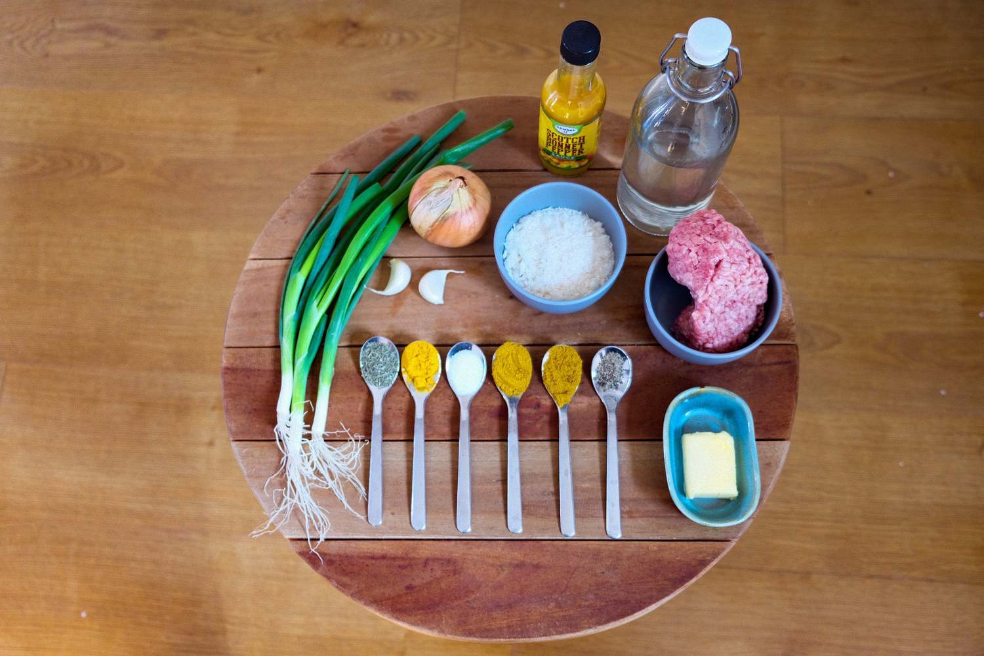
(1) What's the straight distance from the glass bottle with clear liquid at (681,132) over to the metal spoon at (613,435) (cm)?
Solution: about 22.4 centimetres
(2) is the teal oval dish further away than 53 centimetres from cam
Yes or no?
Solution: yes
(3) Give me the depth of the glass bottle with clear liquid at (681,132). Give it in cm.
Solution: about 70.4 centimetres
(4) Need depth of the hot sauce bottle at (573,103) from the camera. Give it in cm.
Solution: about 71.6 centimetres
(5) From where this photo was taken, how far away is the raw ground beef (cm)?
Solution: about 66.1 centimetres
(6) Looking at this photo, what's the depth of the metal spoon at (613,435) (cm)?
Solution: about 71.7 centimetres
